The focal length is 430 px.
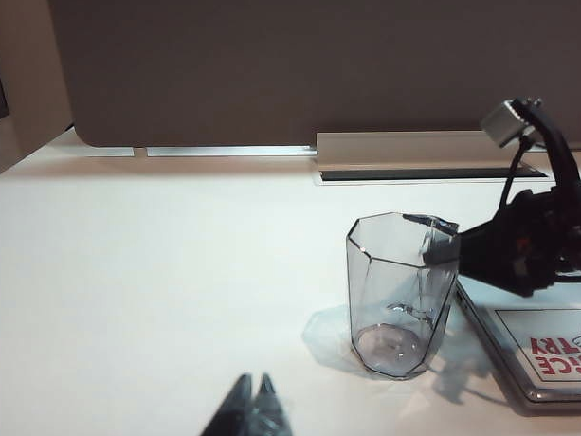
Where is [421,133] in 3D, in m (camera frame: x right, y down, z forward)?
(0.228, -0.148, 0.749)

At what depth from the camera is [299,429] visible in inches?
10.95

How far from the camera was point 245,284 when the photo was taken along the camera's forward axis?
1.396ft

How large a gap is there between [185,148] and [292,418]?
1.967 ft

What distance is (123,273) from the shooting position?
1.461 feet

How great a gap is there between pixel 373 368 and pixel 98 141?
646 millimetres

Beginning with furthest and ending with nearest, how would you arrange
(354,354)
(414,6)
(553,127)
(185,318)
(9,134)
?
1. (9,134)
2. (414,6)
3. (185,318)
4. (354,354)
5. (553,127)

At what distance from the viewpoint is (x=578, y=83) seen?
74.7 centimetres

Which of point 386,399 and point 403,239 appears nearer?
point 386,399

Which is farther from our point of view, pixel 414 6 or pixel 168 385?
pixel 414 6

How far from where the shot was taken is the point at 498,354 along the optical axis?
320 mm

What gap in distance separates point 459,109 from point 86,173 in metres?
0.64

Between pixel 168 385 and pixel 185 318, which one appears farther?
pixel 185 318

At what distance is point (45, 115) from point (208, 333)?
2.38 metres

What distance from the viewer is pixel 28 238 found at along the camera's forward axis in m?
0.51

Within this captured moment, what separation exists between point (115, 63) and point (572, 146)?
2.721 feet

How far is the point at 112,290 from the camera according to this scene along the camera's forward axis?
1.370 feet

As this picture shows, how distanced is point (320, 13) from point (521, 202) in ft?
1.68

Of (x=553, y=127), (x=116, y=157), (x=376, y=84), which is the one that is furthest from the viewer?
(x=116, y=157)

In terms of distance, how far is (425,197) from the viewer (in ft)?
2.05

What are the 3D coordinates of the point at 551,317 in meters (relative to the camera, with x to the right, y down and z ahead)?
(0.212, 0.081, 0.348)

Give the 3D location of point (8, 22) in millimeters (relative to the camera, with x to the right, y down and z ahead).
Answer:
(-1343, -932, 2062)

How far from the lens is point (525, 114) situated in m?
0.29
